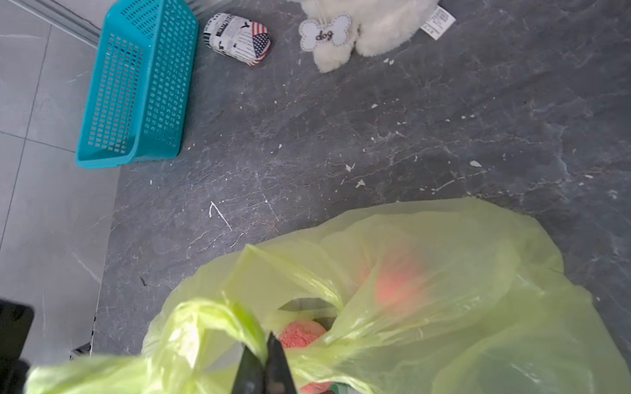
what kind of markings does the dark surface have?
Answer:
It has thin pale veins running across it, a bit like marble.
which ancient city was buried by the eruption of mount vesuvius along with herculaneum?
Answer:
Pompeii was buried along with Herculaneum in 79 AD.
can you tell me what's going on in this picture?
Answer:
A dark gripper is at a thin yellow-green plastic bag with reddish things inside, on a dark marbled surface with a teal basket, a small printed item and part of a fluffy cream plush toy nearby.
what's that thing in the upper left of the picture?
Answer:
It's a teal plastic basket with lots of small holes in its sides.
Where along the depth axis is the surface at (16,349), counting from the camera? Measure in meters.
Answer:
0.134 m.
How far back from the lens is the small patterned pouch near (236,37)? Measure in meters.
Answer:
0.447 m.
